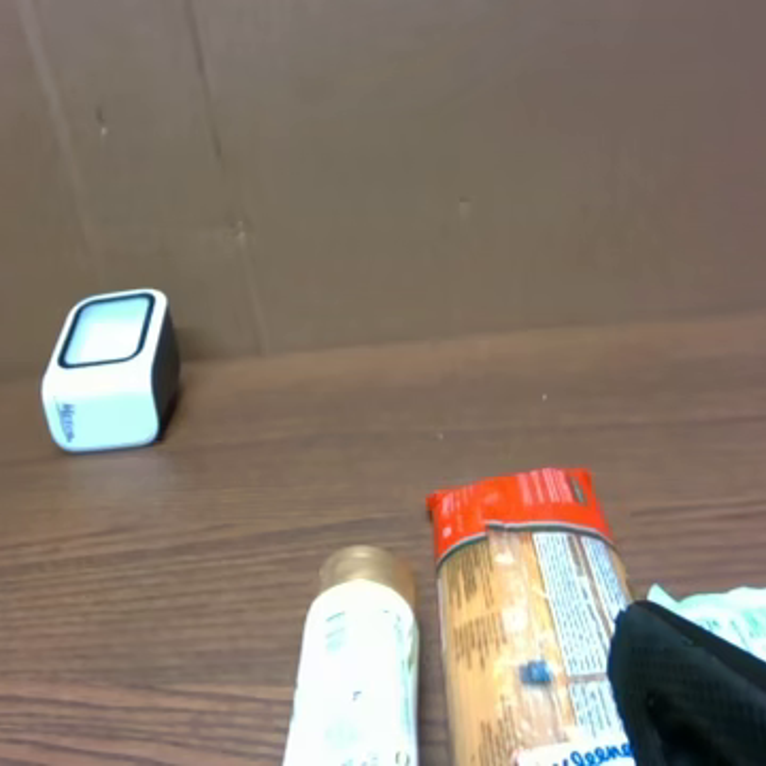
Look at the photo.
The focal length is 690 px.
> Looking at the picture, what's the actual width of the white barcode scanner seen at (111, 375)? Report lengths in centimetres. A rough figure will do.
I'd estimate 11 cm.
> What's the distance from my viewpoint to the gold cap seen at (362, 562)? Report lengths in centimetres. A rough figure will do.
I'd estimate 30 cm.
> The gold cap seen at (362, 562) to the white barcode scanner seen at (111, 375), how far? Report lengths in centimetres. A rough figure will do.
About 29 cm.
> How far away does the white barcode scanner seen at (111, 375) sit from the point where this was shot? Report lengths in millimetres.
It's 524 mm away.
